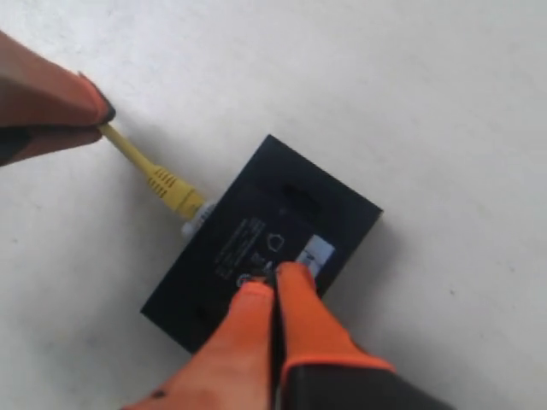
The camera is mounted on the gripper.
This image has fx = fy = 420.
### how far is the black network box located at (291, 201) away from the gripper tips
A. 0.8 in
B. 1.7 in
B

